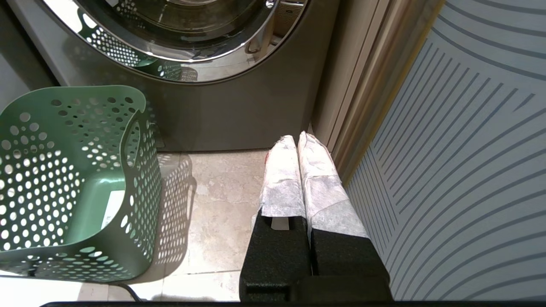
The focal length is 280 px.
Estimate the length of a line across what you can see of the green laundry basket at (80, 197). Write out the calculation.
Actual size ≈ 42.1 cm
Opposite edges: (80, 87), (80, 280)
Apparent size = 280 − 87 = 193 px
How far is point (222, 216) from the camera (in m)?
0.795
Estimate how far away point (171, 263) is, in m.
0.700
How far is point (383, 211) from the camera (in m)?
0.396
